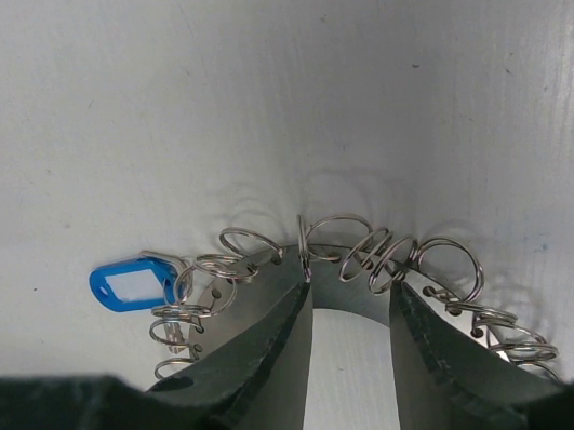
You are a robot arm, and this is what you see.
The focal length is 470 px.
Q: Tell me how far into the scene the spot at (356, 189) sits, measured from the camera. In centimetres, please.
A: 15.0
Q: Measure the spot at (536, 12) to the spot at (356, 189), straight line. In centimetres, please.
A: 7.1
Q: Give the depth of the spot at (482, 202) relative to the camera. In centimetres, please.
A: 13.5
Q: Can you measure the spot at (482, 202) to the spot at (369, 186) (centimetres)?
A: 3.6
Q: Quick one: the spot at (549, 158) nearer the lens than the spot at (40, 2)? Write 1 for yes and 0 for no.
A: 1
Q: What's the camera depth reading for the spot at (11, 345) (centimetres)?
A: 26.7
